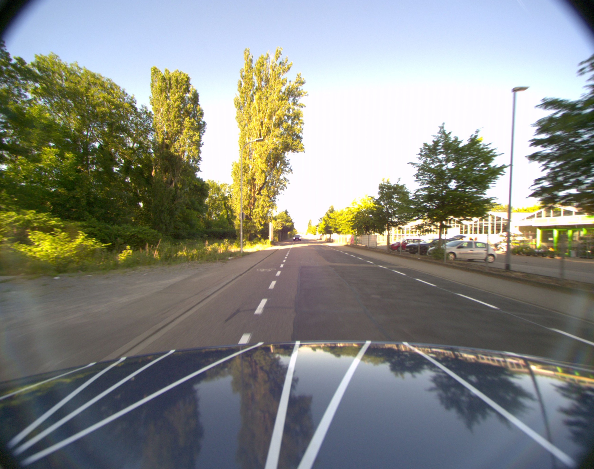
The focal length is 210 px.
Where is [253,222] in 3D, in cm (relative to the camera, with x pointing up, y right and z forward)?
(199, -643, 2991)

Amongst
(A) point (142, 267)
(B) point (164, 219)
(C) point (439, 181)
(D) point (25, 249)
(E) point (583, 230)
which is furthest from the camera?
(B) point (164, 219)

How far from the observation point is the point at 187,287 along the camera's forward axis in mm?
6778

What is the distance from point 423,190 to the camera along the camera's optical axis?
498 inches

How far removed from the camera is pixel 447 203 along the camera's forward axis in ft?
35.9

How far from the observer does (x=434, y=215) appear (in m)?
11.7

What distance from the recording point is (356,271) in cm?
960

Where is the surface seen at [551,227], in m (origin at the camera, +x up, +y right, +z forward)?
(1.07, 29.01, 23.84)

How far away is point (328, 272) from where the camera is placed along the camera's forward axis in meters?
9.03

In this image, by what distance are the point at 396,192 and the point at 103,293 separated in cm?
1931

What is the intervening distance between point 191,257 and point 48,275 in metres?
6.27

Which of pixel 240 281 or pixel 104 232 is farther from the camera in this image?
pixel 104 232

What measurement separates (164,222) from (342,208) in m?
30.5

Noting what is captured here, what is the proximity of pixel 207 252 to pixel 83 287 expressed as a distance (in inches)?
332

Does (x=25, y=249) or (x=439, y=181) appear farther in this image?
(x=25, y=249)

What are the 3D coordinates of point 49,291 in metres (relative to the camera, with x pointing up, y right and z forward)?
(-1.62, -7.35, 6.16)

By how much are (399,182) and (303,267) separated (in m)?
13.7

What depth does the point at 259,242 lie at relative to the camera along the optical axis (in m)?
30.8

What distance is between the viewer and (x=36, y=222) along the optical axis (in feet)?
46.2

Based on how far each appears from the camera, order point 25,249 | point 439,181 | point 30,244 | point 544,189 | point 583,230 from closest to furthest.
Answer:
point 544,189
point 439,181
point 25,249
point 30,244
point 583,230

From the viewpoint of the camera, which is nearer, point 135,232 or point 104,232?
point 104,232

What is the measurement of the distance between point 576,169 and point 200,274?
12.0 m

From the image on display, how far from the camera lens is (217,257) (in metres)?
13.4
